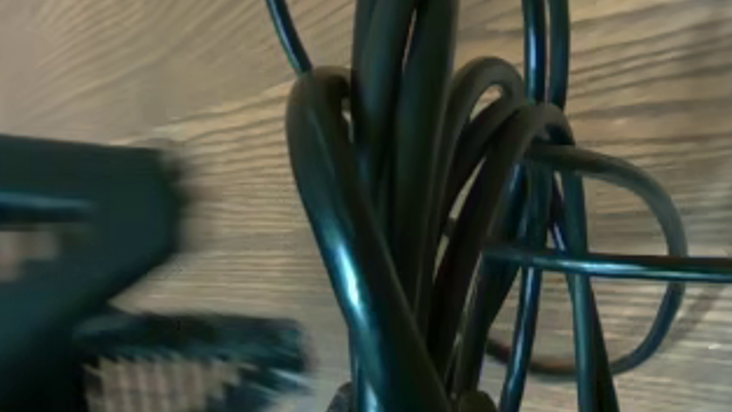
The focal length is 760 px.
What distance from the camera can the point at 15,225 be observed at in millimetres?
105

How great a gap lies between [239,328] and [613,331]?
0.429 feet

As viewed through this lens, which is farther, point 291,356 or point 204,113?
point 204,113

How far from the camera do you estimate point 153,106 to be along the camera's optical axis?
1.602ft

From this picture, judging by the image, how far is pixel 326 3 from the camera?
0.346 m

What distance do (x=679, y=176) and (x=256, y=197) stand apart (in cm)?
24.2

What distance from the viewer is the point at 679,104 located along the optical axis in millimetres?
226

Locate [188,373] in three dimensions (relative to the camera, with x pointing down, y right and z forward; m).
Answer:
(0.042, -0.044, 0.199)

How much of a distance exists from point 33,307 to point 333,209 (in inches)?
1.87

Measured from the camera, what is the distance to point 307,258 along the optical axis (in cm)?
38.7

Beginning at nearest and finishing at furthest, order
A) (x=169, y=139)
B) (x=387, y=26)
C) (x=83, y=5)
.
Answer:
1. (x=387, y=26)
2. (x=169, y=139)
3. (x=83, y=5)

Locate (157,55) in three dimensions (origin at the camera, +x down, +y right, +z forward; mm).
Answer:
(-94, -127, 476)

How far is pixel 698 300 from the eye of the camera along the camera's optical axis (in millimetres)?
233

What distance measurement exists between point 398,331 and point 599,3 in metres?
0.203

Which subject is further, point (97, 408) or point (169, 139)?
point (169, 139)

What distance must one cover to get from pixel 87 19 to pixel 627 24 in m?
0.425

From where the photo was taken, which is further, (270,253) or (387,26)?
(270,253)

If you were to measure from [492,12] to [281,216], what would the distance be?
17.1 cm

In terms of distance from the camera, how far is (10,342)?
0.317ft

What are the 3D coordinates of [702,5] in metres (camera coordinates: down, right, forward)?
(-0.060, 0.101, 0.216)

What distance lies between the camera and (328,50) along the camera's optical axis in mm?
351

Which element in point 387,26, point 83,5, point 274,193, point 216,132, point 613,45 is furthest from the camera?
point 83,5

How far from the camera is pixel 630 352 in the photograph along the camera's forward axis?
253 mm
